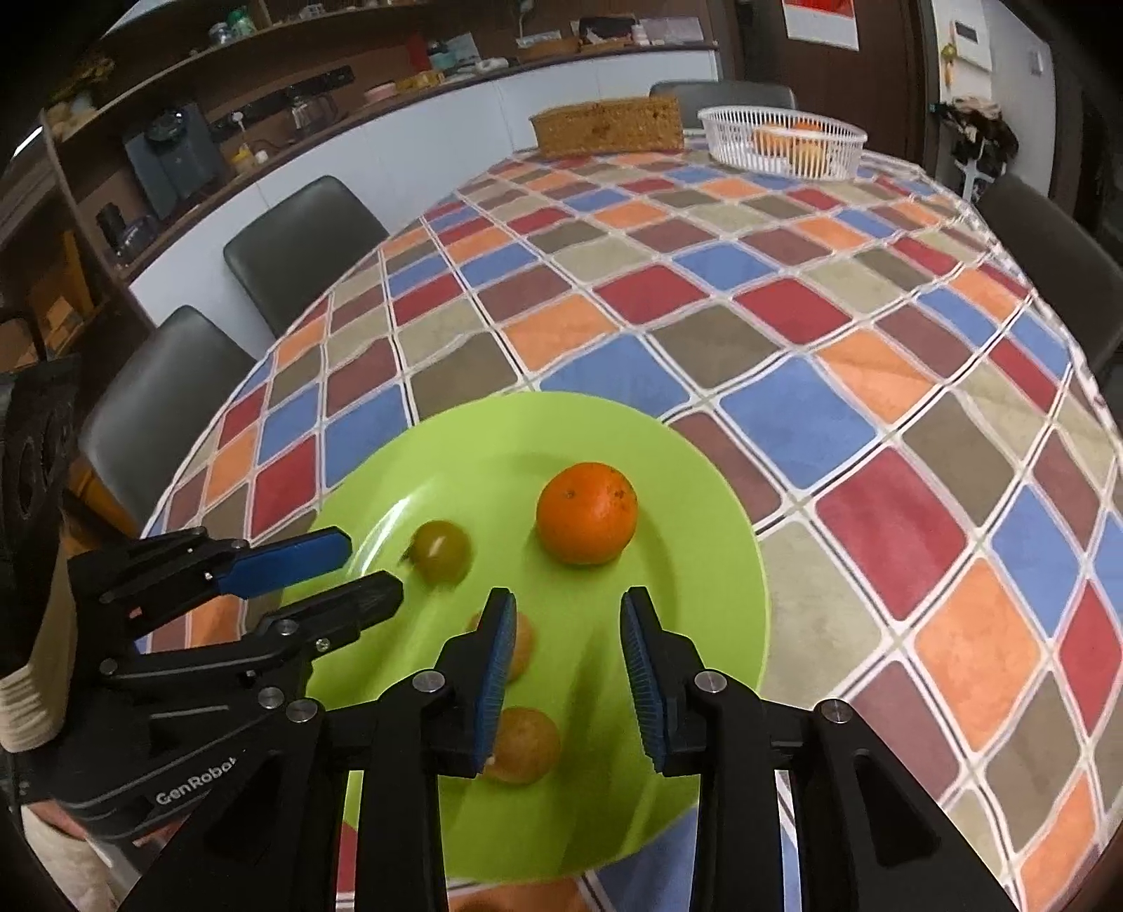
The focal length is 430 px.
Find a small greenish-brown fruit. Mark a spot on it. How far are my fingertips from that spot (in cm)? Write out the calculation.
Where the fingertips would meet: pixel (571, 603), depth ~ 12.9 cm
Small greenish-brown fruit: pixel (441, 550), depth ~ 17.9 cm
Ahead = object depth - fingertip depth = 17.9 - 12.9 = 5.0 cm
Right of the fingertips ~ -5.5 cm
Down from the fingertips ~ -0.8 cm
Straight-line distance = sqrt(ahead**2 + right**2 + down**2) = sqrt(5.0**2 + (-5.5)**2 + (-0.8)**2) = 7.5 cm
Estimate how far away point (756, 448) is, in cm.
19.7
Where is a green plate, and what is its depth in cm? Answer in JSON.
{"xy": [393, 485], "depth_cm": 21.4}
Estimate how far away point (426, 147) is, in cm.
103.9
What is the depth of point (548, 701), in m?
0.15
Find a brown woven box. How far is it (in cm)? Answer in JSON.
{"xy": [606, 124], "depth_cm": 53.4}
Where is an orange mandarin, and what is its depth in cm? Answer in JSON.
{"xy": [587, 513], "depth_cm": 15.6}
